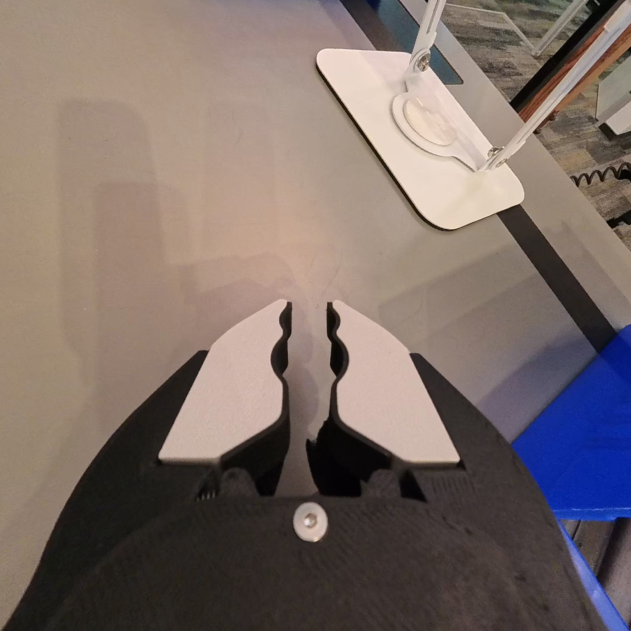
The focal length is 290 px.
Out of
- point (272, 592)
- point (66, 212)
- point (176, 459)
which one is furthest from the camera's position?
point (66, 212)

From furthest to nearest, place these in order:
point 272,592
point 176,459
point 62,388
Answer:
1. point 62,388
2. point 176,459
3. point 272,592

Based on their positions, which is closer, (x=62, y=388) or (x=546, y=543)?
(x=546, y=543)

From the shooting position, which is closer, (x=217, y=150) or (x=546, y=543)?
(x=546, y=543)

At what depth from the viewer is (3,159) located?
0.509 ft

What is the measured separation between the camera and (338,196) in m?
0.229

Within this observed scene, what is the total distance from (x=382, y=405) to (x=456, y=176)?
29.1cm

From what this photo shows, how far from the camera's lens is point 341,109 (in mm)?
274

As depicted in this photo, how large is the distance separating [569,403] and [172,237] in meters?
0.287

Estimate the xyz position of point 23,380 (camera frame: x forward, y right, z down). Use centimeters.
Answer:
(12.2, -12.9, 2.9)

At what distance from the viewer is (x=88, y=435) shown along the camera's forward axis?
0.402 ft

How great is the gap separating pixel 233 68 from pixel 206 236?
0.173 metres

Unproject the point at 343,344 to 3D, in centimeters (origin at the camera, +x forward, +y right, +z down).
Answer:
(9.8, 0.9, 1.0)

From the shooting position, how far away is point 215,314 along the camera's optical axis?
6.36 inches

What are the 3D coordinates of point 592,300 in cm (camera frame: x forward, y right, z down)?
(29.1, 27.7, -1.4)

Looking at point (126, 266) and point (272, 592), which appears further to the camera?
point (126, 266)

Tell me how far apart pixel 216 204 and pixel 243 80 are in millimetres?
135

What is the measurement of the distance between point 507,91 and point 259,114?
3126 mm

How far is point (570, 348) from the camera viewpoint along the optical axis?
0.252 meters

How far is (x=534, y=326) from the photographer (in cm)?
24.8

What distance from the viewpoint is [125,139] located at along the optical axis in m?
0.185

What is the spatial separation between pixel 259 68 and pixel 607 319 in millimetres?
405

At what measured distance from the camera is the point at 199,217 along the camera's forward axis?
182 mm
